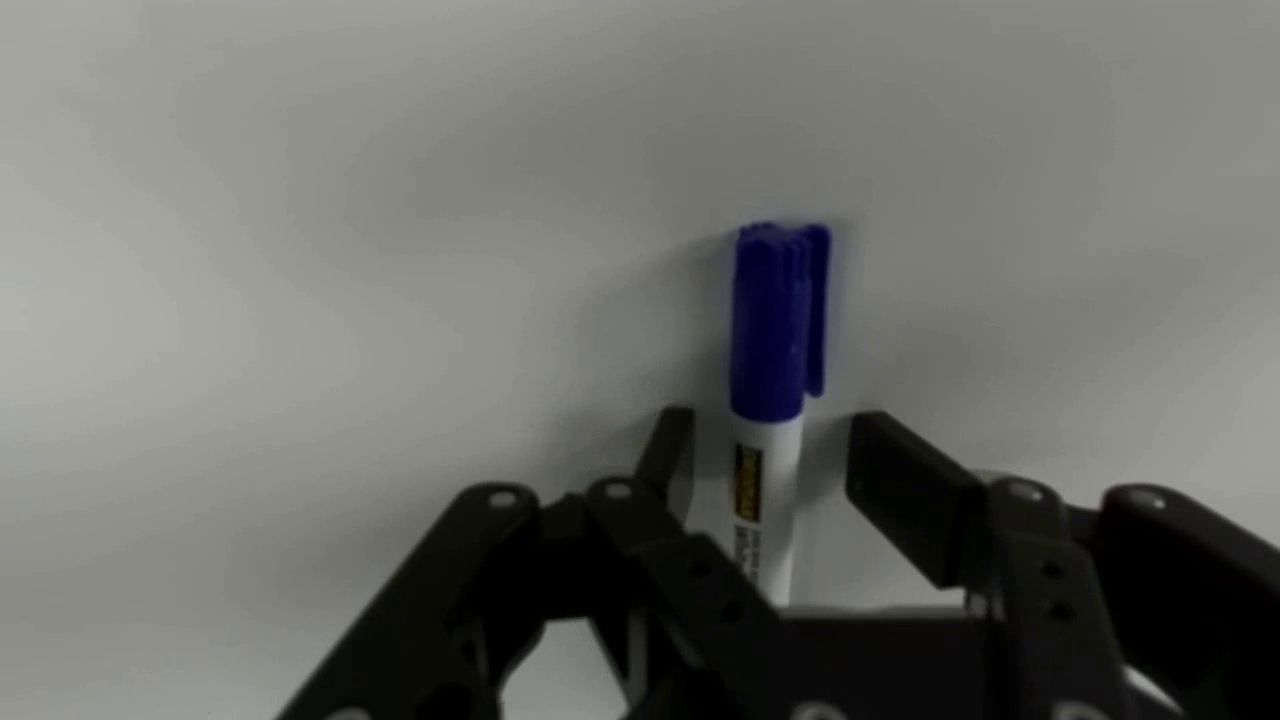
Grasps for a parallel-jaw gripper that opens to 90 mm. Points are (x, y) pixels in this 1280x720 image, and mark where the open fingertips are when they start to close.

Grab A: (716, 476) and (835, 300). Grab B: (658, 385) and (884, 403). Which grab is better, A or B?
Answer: B

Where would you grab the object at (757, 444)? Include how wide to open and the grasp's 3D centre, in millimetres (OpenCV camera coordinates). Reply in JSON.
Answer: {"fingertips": [[675, 405], [871, 404]], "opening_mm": 43, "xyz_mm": [28, 9, 161]}

